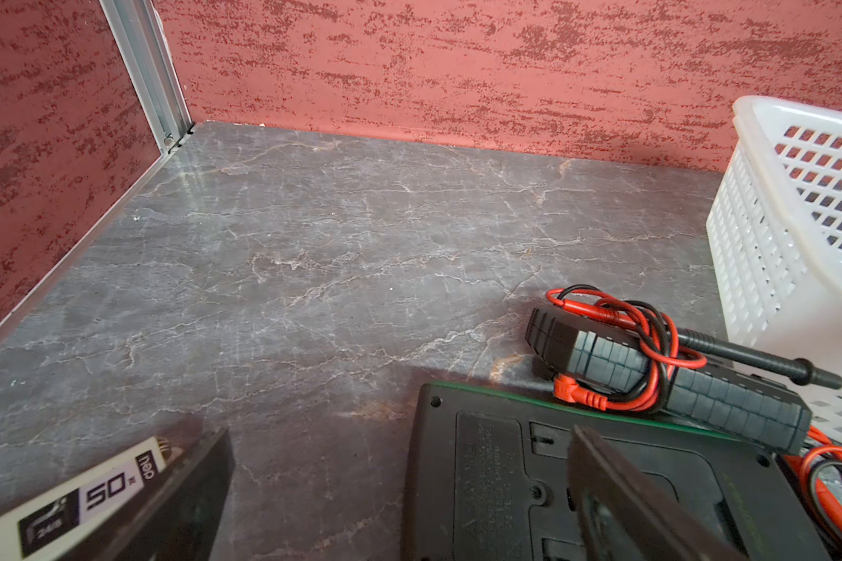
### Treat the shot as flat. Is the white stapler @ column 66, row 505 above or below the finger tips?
below

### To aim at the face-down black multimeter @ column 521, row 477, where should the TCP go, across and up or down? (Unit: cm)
right: 5.5, down: 6.5

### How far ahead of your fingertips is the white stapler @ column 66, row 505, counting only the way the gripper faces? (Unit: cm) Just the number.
1.1

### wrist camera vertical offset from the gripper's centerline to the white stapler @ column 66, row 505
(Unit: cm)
down: 4.7

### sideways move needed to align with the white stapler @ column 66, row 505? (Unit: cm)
left: 12.1

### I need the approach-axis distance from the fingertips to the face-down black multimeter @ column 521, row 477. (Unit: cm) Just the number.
3.1

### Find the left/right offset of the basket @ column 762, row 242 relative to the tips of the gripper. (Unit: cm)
right: 21.8

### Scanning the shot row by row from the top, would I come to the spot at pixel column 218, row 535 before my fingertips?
nope

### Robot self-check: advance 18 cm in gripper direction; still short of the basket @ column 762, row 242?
nope

